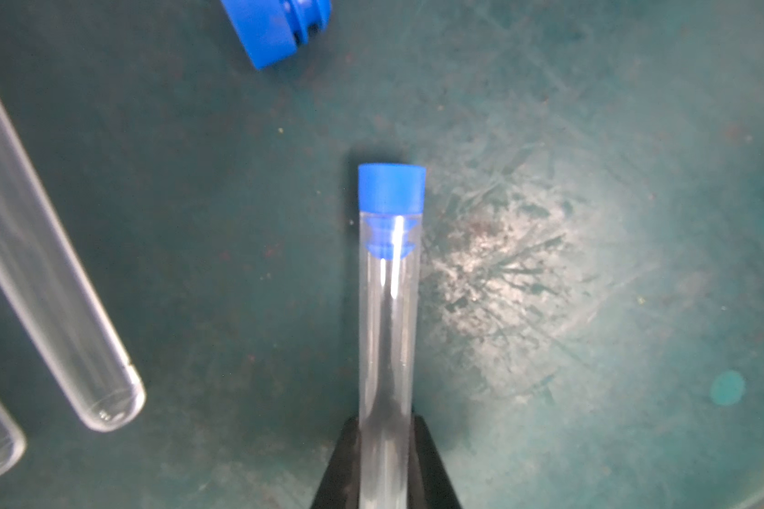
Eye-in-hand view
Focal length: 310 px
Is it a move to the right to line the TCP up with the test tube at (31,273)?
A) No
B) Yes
A) No
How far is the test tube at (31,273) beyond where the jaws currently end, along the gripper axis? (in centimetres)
0.7 centimetres.
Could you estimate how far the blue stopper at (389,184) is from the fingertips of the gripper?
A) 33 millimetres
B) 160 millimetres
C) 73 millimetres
C) 73 millimetres
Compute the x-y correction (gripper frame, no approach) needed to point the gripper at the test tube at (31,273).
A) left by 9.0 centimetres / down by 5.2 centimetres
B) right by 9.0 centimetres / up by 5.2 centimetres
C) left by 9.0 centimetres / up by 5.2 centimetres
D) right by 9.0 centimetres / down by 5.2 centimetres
C) left by 9.0 centimetres / up by 5.2 centimetres
